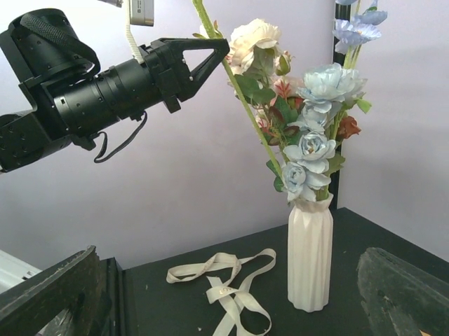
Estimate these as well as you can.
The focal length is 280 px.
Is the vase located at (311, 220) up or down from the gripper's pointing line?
Down.

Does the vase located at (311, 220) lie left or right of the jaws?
right

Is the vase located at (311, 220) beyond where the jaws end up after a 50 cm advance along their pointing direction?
Nope.

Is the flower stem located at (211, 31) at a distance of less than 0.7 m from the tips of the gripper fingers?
Yep.

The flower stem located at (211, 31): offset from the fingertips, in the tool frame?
Left: 2.0 cm, up: 7.7 cm, forward: 28.5 cm.

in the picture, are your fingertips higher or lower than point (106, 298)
Higher.

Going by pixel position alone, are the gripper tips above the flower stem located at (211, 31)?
Nope.

